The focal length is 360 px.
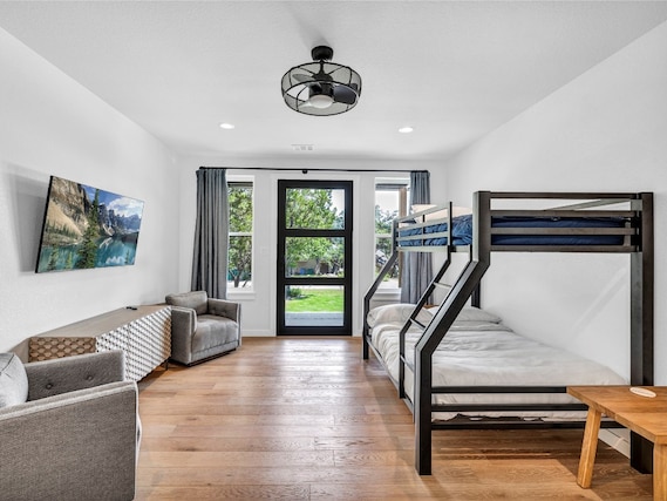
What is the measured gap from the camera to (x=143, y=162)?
12.8 feet

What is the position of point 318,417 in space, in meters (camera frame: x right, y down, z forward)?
(-0.12, 1.25, 2.67)

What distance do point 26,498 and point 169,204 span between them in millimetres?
3761

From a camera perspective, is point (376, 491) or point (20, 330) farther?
point (20, 330)

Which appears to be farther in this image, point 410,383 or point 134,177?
point 134,177

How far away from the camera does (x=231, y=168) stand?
16.4 ft

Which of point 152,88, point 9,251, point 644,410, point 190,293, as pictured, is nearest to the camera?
point 644,410

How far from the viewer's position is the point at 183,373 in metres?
3.53

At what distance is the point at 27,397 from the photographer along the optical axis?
1.88m

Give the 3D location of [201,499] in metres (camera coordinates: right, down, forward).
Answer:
(-0.67, 1.26, 1.79)

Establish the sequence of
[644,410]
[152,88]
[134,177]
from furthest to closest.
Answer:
[134,177] > [152,88] > [644,410]

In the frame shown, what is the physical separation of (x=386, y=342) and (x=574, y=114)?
2.33 metres

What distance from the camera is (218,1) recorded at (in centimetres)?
188

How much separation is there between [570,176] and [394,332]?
1914 millimetres

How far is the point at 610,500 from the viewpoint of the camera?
1880mm

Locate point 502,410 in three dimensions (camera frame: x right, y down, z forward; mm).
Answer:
(982, 933, 2135)

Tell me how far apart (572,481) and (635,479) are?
1.21ft

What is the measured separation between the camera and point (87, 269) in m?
2.90

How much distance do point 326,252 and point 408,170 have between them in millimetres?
1674

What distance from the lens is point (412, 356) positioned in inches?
108

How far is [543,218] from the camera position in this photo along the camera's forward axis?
2045mm

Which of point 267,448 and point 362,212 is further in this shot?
point 362,212

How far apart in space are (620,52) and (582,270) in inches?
57.6
